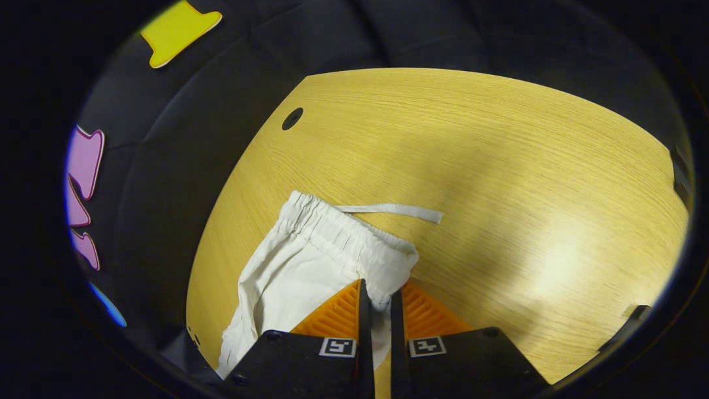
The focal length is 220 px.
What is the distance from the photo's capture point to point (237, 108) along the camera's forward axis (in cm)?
35.9

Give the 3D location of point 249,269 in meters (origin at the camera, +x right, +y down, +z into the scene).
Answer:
(-0.117, 0.086, 0.196)

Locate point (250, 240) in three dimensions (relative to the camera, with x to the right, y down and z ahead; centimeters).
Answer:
(-14.1, 6.2, 25.3)

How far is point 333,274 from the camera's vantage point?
153mm

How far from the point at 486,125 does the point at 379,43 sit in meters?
0.464

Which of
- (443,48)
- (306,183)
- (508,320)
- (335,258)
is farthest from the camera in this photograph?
(443,48)

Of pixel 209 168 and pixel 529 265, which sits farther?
pixel 209 168

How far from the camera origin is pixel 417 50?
0.375 metres

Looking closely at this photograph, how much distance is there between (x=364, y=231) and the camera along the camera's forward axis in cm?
14.8

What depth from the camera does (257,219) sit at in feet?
0.860

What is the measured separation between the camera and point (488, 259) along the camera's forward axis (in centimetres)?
10.7

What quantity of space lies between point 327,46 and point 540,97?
49.2 centimetres

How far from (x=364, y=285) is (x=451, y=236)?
2.70 inches

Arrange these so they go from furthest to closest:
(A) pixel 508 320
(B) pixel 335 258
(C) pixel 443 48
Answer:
1. (C) pixel 443 48
2. (B) pixel 335 258
3. (A) pixel 508 320

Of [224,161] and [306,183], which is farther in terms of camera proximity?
[224,161]

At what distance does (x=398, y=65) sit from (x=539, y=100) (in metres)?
0.453

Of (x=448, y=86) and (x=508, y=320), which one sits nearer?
(x=508, y=320)

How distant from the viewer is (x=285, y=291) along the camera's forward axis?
16.9 centimetres

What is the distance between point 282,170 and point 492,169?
251 mm

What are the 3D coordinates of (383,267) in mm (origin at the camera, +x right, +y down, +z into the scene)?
(17, 49, 123)

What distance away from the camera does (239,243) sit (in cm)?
26.7

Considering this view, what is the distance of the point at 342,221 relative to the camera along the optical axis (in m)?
0.162

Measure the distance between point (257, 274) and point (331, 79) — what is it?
1.311 feet
